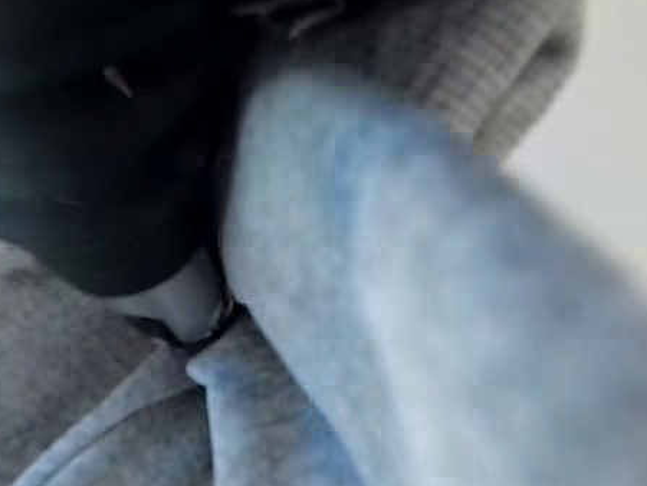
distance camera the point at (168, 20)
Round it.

6 centimeters

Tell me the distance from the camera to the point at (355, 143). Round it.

6 centimeters

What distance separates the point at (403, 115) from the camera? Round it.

6 centimeters

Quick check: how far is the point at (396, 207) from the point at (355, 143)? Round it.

1 centimeter

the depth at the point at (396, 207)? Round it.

6 centimeters

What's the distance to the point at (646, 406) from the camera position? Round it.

5 centimeters

